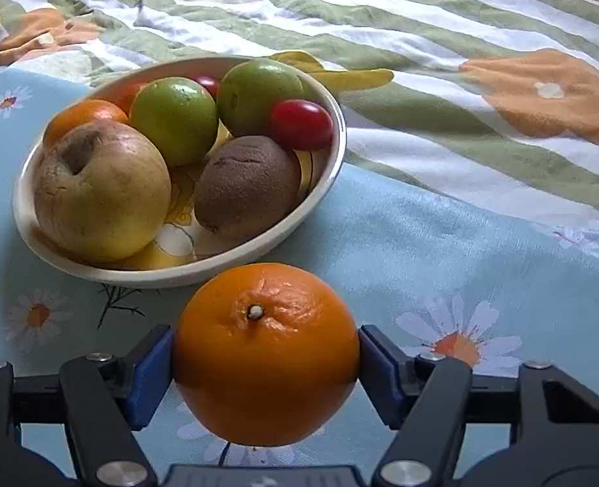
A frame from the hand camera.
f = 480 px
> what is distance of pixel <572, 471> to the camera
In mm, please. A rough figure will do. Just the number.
55
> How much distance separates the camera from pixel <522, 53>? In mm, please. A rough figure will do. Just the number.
711
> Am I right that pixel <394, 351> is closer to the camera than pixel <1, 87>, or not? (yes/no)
Yes
